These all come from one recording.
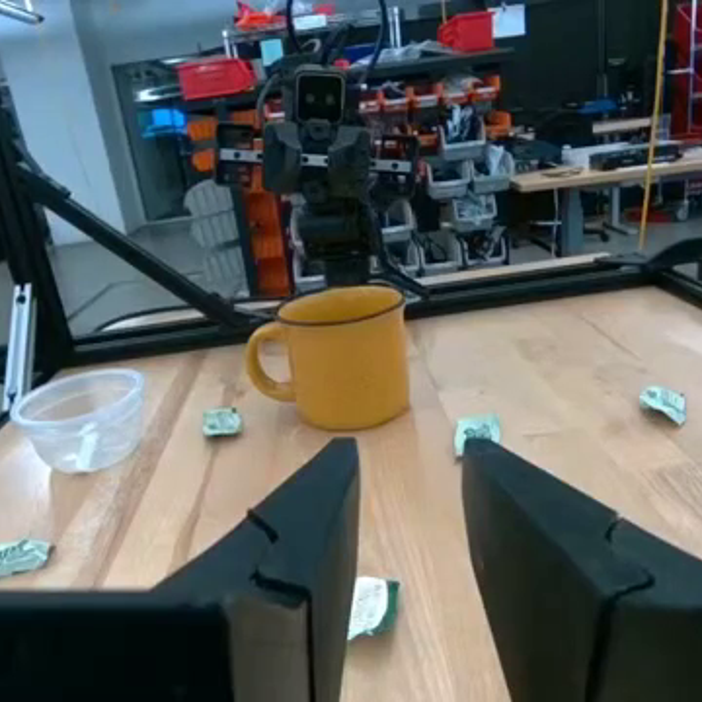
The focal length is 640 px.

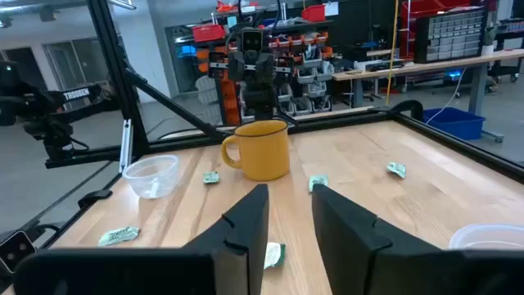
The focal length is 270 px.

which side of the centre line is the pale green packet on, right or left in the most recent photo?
left
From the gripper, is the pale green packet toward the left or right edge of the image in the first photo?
left
